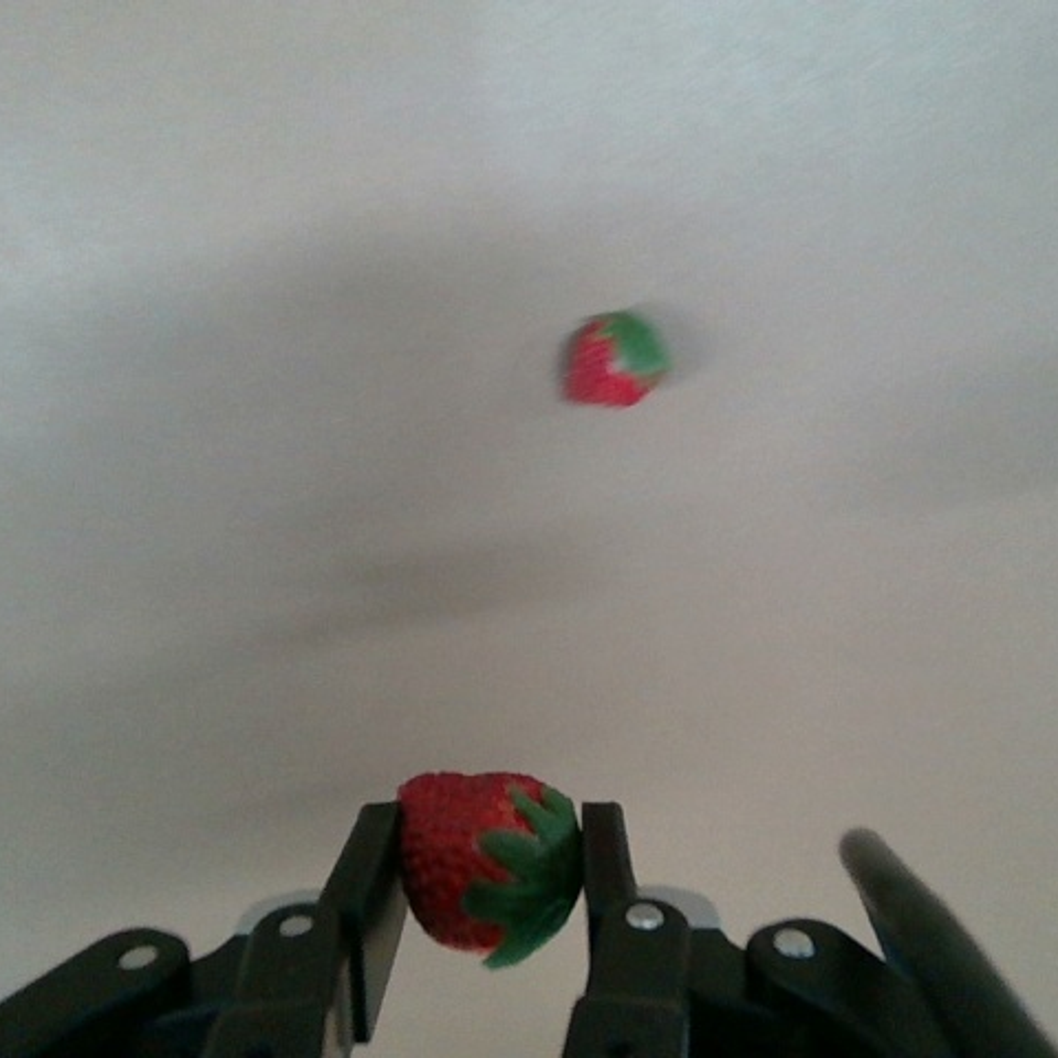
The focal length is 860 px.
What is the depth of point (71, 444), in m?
0.318
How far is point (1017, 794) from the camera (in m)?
0.376
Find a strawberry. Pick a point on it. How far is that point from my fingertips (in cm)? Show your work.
Where the fingertips would meet: pixel (491, 843), depth ≈ 16.4 cm
Strawberry: pixel (490, 843), depth ≈ 13.6 cm
Ahead = object depth - fingertip depth = 13.6 - 16.4 = -2.8 cm
Right of the fingertips ≈ 0.2 cm
Down from the fingertips ≈ -1.0 cm
Total distance = √(ahead² + right² + down²) = √((-2.8)² + 0.2² + (-1.0)²) = 3.0 cm
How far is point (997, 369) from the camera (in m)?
0.297
